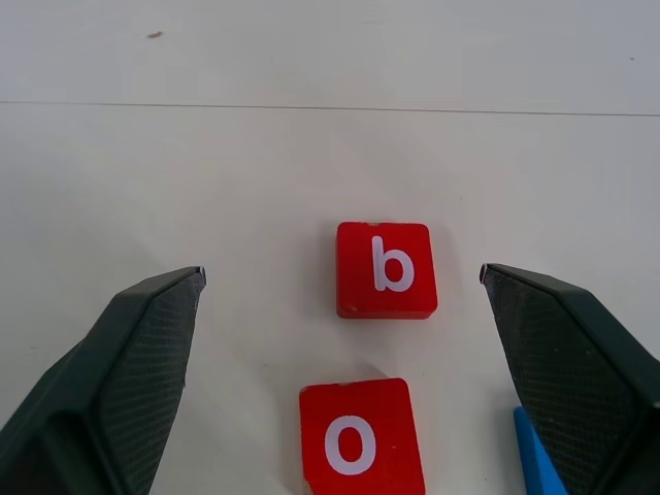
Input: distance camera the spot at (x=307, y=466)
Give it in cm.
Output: 10 centimeters
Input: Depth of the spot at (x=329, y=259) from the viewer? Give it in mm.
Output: 152 millimeters
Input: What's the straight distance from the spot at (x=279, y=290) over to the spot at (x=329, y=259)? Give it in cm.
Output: 2 centimeters
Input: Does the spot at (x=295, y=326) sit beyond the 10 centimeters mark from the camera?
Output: yes
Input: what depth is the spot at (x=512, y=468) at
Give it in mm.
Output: 118 millimeters
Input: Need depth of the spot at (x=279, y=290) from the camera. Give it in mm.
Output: 145 millimeters
